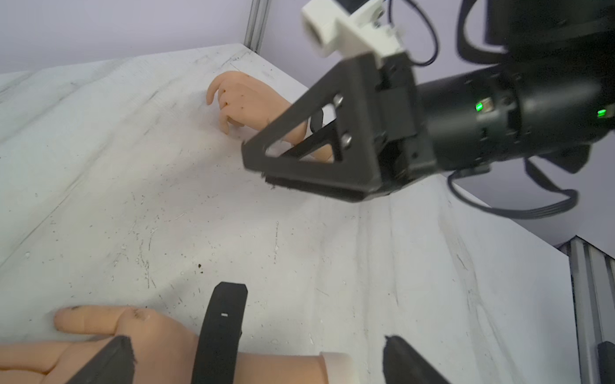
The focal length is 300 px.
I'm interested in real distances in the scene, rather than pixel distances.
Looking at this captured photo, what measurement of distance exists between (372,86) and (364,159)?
0.04 metres

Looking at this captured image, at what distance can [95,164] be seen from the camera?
0.30 metres

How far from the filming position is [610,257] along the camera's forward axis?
568 millimetres

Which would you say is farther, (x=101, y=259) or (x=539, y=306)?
(x=539, y=306)

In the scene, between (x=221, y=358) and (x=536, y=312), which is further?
(x=536, y=312)

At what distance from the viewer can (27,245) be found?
0.709ft

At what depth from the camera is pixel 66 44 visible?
398mm

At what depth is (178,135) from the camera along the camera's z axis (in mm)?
378

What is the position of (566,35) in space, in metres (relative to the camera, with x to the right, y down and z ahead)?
(0.124, -0.072, 0.165)

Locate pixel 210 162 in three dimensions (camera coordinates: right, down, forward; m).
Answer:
(-0.126, -0.036, 0.367)

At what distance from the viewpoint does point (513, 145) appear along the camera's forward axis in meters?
0.19

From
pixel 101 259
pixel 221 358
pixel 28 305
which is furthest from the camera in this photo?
pixel 101 259

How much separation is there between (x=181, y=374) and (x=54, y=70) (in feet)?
1.45

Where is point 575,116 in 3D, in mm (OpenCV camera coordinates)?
(140, -38, 181)

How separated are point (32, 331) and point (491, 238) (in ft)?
1.78

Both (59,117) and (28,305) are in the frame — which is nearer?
(28,305)

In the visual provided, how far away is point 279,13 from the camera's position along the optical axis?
67.6 cm

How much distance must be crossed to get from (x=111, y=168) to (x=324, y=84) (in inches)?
10.39

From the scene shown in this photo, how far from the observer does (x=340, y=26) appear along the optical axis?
20.6 cm

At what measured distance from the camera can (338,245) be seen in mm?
354

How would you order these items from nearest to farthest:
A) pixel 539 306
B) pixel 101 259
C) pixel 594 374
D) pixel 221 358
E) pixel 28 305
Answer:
pixel 221 358 → pixel 28 305 → pixel 101 259 → pixel 594 374 → pixel 539 306

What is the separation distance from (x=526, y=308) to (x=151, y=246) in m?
0.43
